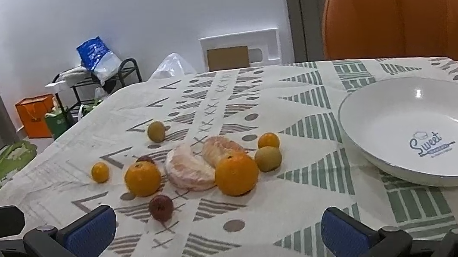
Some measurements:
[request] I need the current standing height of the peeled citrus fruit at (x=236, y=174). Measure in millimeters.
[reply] 31
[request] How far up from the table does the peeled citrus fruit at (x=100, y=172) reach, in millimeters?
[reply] 16
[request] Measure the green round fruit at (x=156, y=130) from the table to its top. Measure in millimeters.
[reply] 20
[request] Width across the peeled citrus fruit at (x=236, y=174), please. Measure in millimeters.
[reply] 42
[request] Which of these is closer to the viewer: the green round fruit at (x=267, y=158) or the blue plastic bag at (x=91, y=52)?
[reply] green round fruit
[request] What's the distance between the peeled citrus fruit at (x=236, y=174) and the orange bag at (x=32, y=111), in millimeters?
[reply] 2541
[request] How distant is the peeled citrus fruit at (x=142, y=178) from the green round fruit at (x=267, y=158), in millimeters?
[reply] 130
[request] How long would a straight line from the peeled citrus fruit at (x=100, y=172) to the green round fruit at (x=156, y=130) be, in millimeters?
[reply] 95
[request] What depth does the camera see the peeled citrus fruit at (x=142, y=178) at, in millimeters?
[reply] 325
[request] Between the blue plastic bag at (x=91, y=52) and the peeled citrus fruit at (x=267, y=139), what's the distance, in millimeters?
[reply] 1826
